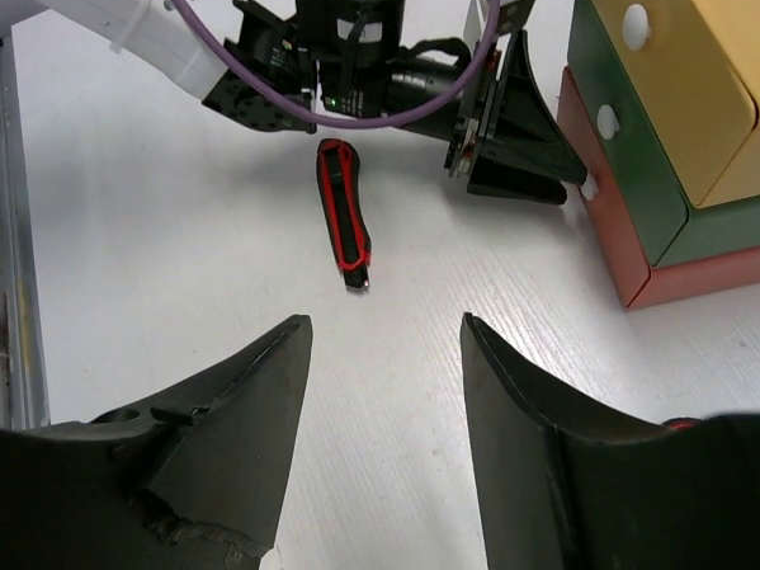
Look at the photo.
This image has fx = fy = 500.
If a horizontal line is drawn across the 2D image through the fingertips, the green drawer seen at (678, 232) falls above it.
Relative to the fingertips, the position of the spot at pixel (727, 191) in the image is higher.
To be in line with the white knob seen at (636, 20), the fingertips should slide 12.0 cm to the right.
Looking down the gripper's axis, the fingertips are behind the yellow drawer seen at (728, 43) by 11.2 cm.
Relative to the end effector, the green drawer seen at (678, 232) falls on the right.
